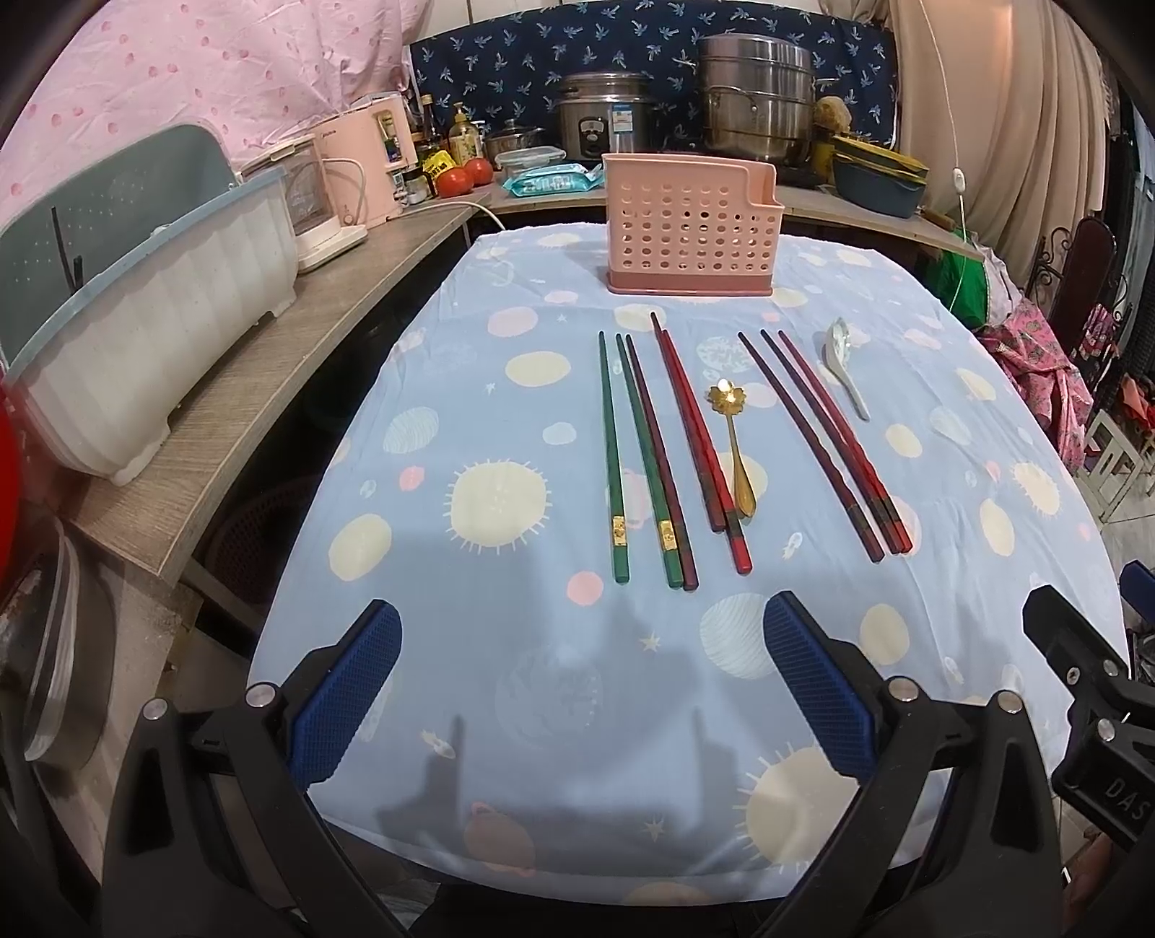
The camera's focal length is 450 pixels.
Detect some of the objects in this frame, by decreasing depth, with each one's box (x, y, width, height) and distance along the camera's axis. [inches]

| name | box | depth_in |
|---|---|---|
| red tomato | [463, 157, 31, 29] | 33.9 |
| red tomato | [435, 167, 38, 31] | 31.1 |
| silver rice cooker | [557, 71, 97, 91] | 30.4 |
| blue wipes package | [503, 163, 101, 34] | 28.2 |
| pink plastic basket | [603, 154, 181, 142] | 14.9 |
| white spoon | [822, 317, 48, 104] | 13.7 |
| gold spoon | [707, 379, 50, 139] | 11.9 |
| red chopstick | [651, 313, 75, 219] | 9.6 |
| green chopstick | [598, 332, 31, 252] | 9.4 |
| green chopstick | [616, 333, 68, 256] | 9.3 |
| red chopstick | [738, 332, 147, 231] | 9.1 |
| red chopstick | [653, 317, 99, 258] | 8.8 |
| red chopstick | [625, 334, 74, 258] | 8.6 |
| red chopstick | [762, 330, 151, 223] | 8.5 |

